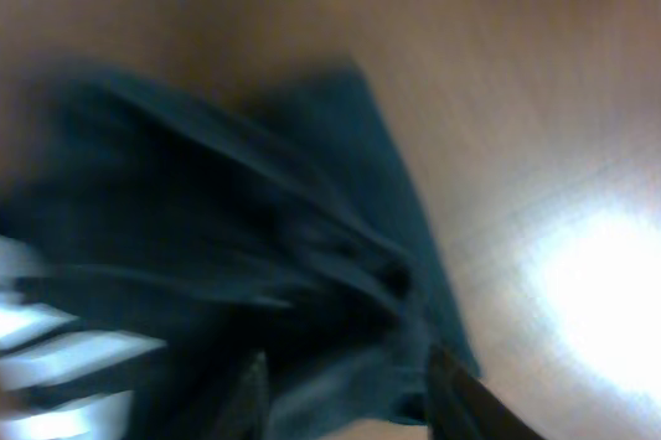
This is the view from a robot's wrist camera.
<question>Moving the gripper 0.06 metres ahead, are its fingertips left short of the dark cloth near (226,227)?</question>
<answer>yes</answer>
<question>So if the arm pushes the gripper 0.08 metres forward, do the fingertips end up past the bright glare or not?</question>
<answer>no</answer>
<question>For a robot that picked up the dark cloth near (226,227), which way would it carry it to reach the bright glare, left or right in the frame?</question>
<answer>right</answer>
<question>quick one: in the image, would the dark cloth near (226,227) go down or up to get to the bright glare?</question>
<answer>down</answer>
